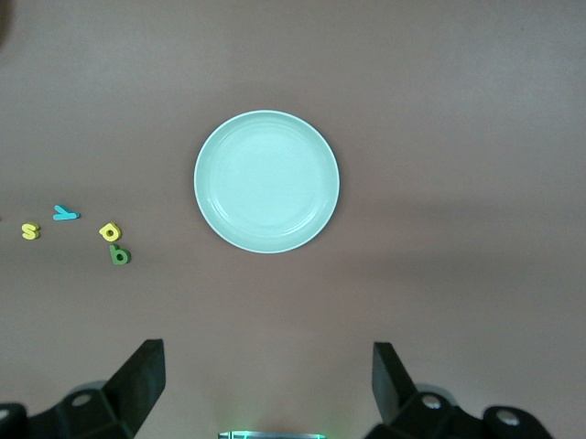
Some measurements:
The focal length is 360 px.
The scene depth at point (270,213) is 20 inches.
From where the picture was taken, point (347,182) is about 20 inches away.
From the viewpoint of this photo, point (189,16) is 18 inches away.
Looking through the camera, point (437,98) is about 19 inches away.
Measured in 3D, the distance from point (200,421) to point (59,48) is 25 inches.
In camera coordinates, point (133,178) has a depth of 20 inches.
The estimated depth of point (59,48) from the camera is 18 inches.
